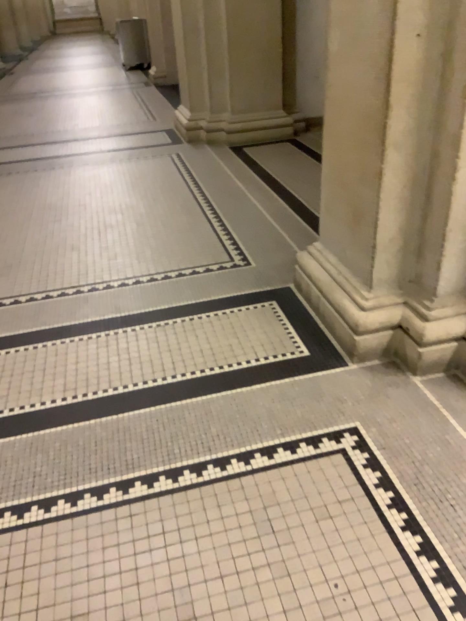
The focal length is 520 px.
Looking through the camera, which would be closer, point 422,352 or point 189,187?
point 422,352

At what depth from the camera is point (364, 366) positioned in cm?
212

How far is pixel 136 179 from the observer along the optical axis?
14.7 feet

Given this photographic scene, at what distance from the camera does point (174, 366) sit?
7.19 ft

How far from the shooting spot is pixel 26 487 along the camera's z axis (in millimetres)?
1682

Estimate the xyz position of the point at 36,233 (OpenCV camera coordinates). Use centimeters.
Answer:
(-134, -49, 358)

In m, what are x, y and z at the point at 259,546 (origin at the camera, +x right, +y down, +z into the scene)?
(0.08, 0.67, 1.45)

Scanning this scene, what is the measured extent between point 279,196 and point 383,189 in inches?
82.5

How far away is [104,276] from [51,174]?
2.29 m

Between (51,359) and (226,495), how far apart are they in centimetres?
109

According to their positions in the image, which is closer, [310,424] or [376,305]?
[310,424]

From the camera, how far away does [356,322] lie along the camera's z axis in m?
2.09

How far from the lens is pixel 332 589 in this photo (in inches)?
52.6

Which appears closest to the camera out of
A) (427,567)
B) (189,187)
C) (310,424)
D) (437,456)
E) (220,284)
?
(427,567)

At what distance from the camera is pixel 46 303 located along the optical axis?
2.73 m

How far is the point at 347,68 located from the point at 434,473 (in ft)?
4.79

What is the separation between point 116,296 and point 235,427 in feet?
3.91

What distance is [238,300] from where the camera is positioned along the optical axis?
8.60 ft

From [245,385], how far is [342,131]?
42.4 inches

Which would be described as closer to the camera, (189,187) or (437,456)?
(437,456)

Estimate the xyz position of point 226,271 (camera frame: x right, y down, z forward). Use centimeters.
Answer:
(-3, -18, 292)

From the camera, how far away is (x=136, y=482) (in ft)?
5.48

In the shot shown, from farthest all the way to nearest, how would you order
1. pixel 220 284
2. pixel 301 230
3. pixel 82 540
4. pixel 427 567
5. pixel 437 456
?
pixel 301 230, pixel 220 284, pixel 437 456, pixel 82 540, pixel 427 567
